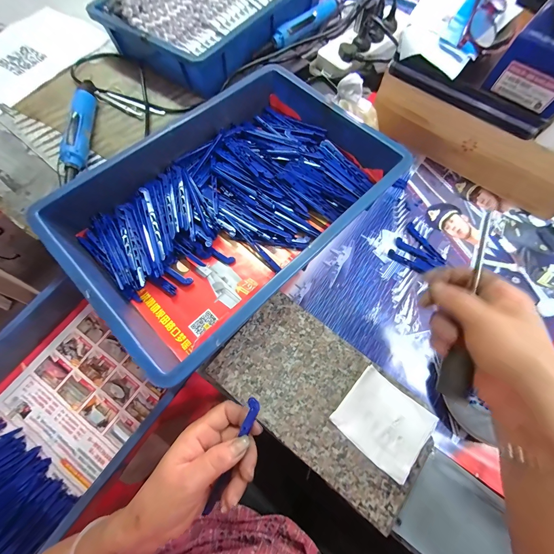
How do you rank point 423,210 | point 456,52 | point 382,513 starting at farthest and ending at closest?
point 423,210 → point 456,52 → point 382,513

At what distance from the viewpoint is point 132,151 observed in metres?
0.357

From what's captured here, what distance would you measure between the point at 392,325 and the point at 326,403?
0.139m

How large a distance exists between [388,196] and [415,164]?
8.8 cm

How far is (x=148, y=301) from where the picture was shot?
0.351m

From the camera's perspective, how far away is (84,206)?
0.357 metres

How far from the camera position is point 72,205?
0.341 meters

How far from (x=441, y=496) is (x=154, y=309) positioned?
393 mm

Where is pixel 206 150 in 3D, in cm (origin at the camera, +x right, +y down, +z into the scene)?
(-11.3, -20.4, 41.7)

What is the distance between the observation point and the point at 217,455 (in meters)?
0.234

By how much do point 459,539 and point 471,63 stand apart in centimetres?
53.7

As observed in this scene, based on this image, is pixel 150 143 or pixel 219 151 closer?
pixel 150 143

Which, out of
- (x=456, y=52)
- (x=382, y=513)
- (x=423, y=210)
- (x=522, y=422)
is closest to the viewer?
(x=522, y=422)

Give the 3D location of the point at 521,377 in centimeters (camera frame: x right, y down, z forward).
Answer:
(16.6, 6.8, 17.6)

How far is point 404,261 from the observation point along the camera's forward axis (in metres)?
0.385

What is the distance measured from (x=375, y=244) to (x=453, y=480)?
29.6 centimetres

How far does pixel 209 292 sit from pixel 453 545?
14.67 inches

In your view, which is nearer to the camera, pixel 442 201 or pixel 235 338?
pixel 235 338

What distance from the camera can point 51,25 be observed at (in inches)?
22.25

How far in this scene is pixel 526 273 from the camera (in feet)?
1.267

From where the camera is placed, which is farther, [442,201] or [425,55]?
[442,201]

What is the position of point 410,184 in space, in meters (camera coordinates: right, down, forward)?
(0.228, -0.158, 0.443)

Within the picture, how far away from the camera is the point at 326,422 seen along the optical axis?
0.286 meters
